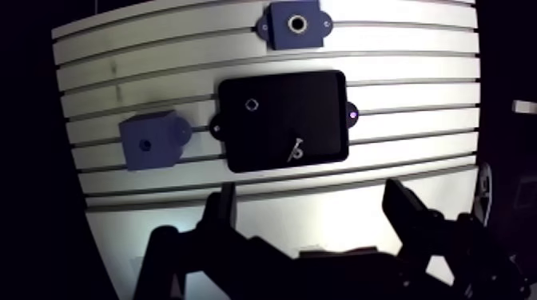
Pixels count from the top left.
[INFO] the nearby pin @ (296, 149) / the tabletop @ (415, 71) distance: 0.25 m
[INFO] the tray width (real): 0.15 m
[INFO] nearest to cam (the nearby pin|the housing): the housing
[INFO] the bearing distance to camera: 0.47 m
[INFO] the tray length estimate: 0.23 m
